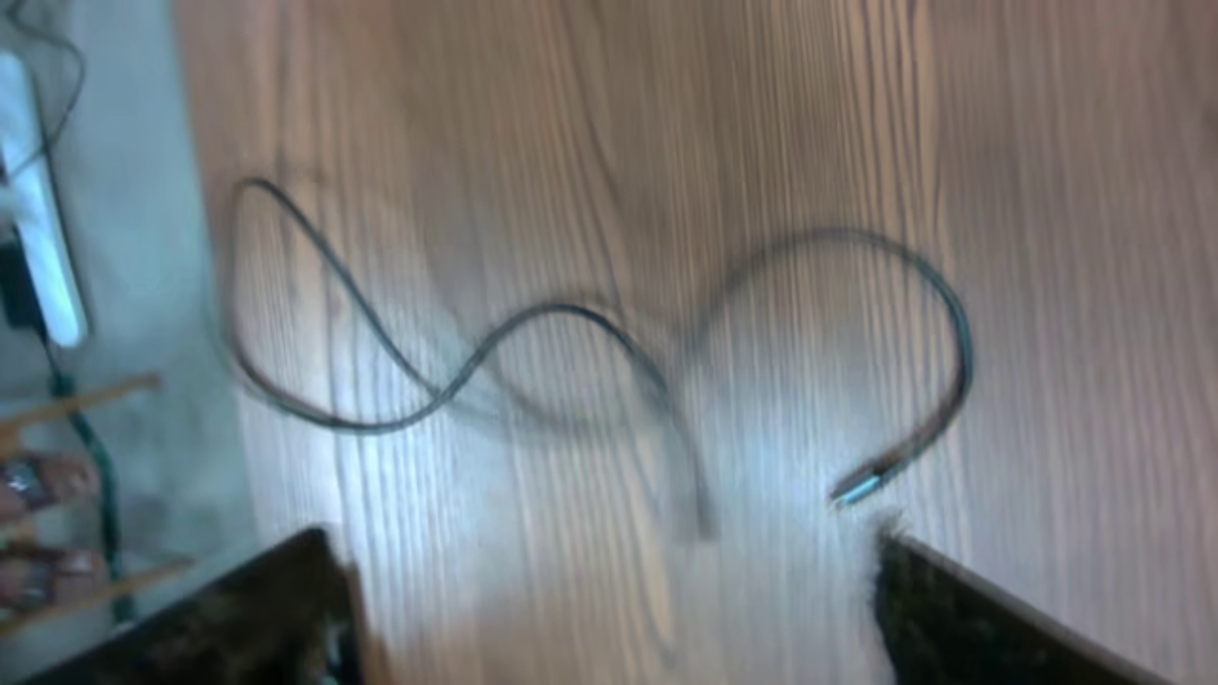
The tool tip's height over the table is 26 cm.
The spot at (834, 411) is 0 cm above the table.
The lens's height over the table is 35 cm.
